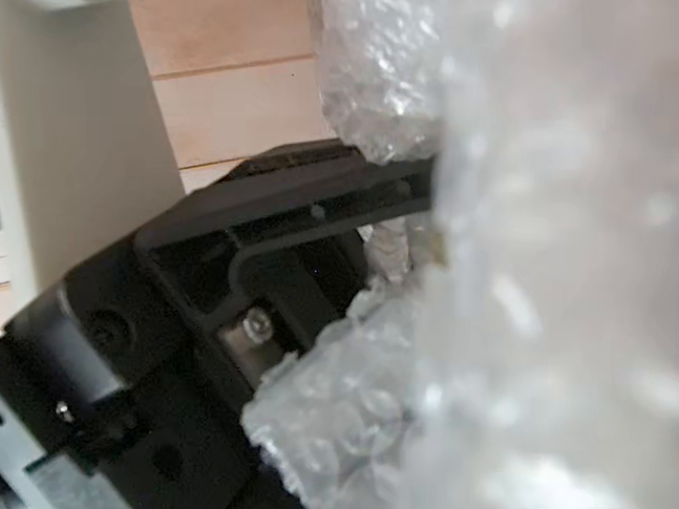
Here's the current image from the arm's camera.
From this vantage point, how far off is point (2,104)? 138 millimetres.
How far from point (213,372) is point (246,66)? 478 millimetres.
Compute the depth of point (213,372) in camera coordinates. 128 millimetres.
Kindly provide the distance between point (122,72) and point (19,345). 65 millimetres.
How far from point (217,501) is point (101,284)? 39 millimetres.
